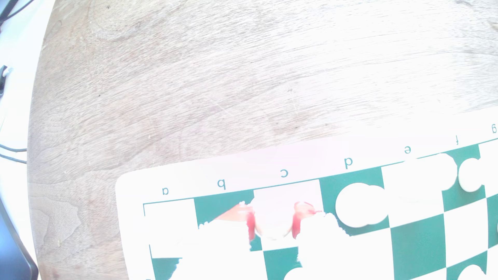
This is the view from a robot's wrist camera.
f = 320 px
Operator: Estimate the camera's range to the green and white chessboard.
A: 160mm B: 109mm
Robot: A: 160mm
